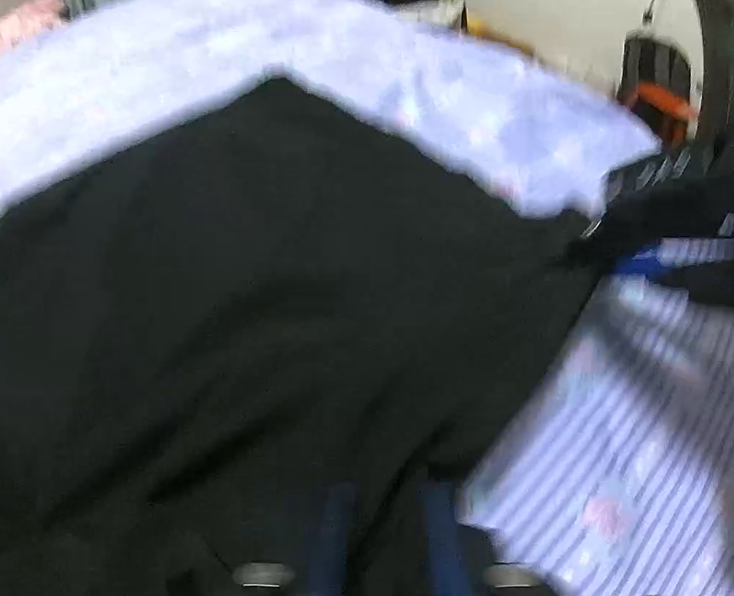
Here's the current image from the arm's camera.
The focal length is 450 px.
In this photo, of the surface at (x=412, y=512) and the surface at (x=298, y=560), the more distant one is the surface at (x=412, y=512).
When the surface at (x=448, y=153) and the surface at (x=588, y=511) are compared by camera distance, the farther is the surface at (x=448, y=153).
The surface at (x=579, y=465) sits 13.8 cm from the camera.
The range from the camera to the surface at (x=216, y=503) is 12.3 cm.
